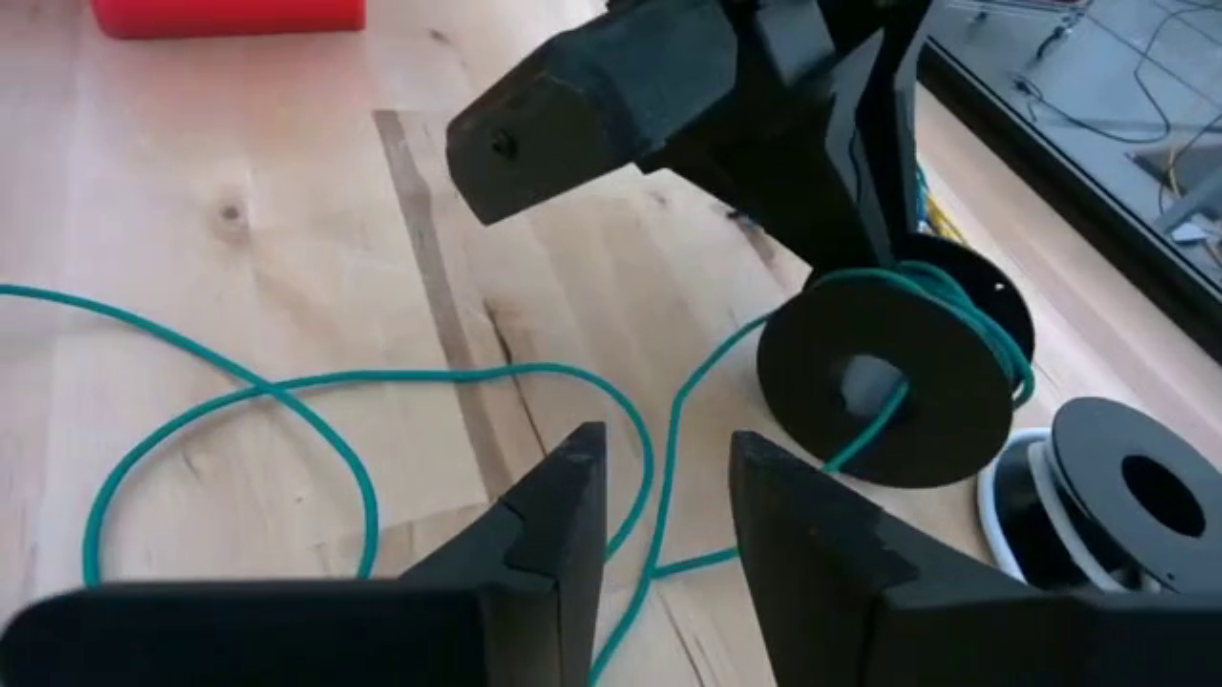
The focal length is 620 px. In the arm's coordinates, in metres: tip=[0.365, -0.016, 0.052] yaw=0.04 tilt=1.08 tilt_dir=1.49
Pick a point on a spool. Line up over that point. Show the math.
Spool: pixel (1096, 487)
Spot straight below the gripper: (601, 575)
Offset right in the picture ≈ 0.138 m
Offset up in the picture ≈ 0.026 m
Picture right, in the arm's axes = (cos(yaw), sin(yaw)) = (cos(0.04), sin(0.04)) = (0.999, 0.040)
Picture up, in the arm's axes = (-sin(yaw), cos(yaw)) = (-0.040, 0.999)
Move = offset right * picture right + offset up * picture up = 0.138 * (0.999, 0.040) + 0.026 * (-0.040, 0.999) = (0.137, 0.031) m
Target = tip + move = (0.365, -0.016) + (0.137, 0.031) = (0.502, 0.015) m
Length of the move = sqrt(0.137^2 + 0.031^2) = 0.140 m
Lined up before the move (within 0.02 m)? 0.140 >= 0.02, so no
